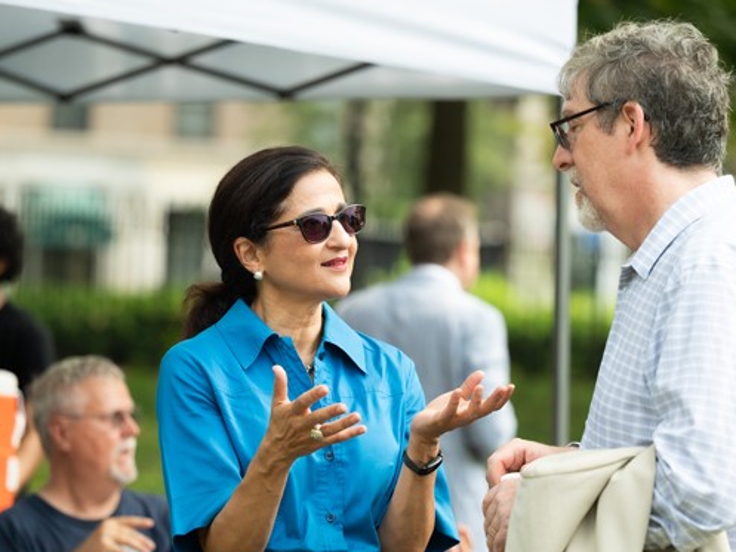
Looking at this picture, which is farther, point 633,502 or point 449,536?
point 449,536

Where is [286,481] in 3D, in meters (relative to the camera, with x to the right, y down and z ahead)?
(-0.15, 0.38, 5.76)

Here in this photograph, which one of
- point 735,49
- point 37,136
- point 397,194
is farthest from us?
point 37,136

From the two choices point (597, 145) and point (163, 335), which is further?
point (163, 335)

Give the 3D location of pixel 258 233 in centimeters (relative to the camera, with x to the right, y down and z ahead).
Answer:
(-22, -9, 632)

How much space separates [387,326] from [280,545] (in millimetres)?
6030

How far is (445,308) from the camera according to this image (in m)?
11.7

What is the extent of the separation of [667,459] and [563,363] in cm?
560

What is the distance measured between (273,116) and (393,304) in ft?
180

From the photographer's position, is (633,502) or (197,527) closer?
(633,502)

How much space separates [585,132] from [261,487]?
33.5 inches

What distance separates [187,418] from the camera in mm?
5805

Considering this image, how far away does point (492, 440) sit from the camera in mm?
11395

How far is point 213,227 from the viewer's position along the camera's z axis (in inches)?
258

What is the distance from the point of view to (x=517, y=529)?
496 centimetres

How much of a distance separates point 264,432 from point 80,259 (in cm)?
6072

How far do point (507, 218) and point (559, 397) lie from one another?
217ft

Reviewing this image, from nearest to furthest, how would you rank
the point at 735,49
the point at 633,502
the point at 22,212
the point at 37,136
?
the point at 633,502, the point at 735,49, the point at 22,212, the point at 37,136

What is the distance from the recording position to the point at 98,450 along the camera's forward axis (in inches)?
345

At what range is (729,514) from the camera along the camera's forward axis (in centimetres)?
468

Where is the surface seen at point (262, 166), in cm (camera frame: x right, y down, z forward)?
(-21, -22, 635)

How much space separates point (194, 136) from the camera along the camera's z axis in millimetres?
79050

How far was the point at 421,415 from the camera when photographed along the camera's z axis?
5687mm
